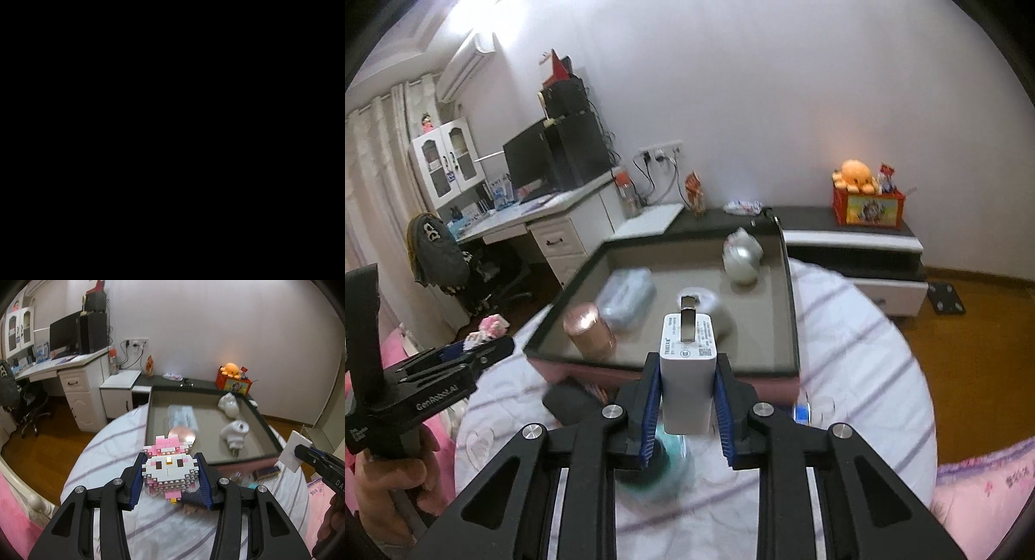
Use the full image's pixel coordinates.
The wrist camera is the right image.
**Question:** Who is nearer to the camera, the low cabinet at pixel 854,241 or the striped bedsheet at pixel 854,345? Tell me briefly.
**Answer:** The striped bedsheet is closest.

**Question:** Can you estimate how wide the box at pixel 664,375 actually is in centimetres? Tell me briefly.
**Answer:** Close to 2.3 cm.

